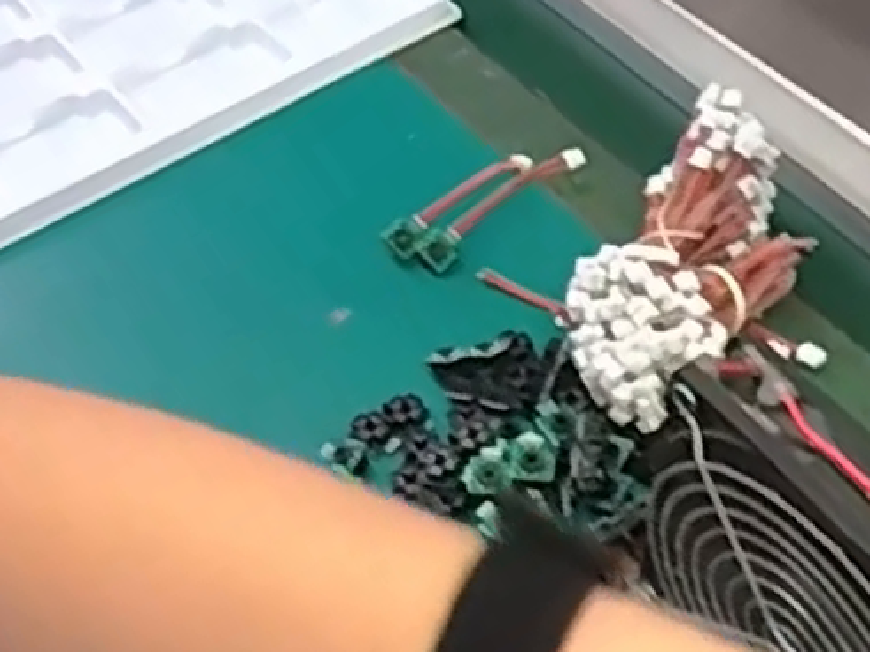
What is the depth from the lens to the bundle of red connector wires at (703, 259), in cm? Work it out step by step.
Edge pixels: (777, 148), (593, 400)
Physical size across the view ~ 12.2 cm
Apparent size = sqrt((777 - 593)**2 + (400 - 148)**2) = 312 px
Focal length ~ 1210 px
Depth = focal length * physical size / apparent size = 1210 * 12.2 / 312 = 47.3 cm
